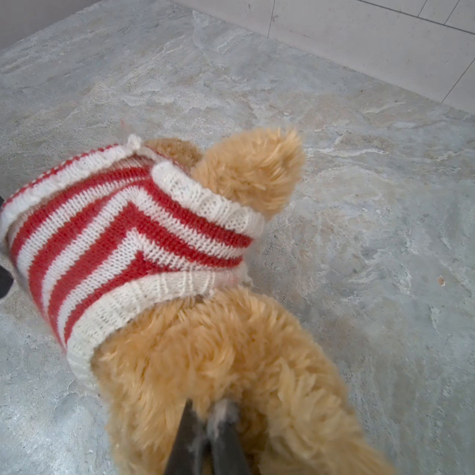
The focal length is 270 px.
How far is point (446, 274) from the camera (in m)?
0.28
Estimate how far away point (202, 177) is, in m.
0.11
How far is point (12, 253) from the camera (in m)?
0.13
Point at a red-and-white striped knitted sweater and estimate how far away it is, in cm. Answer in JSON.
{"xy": [117, 238], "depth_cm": 11.8}
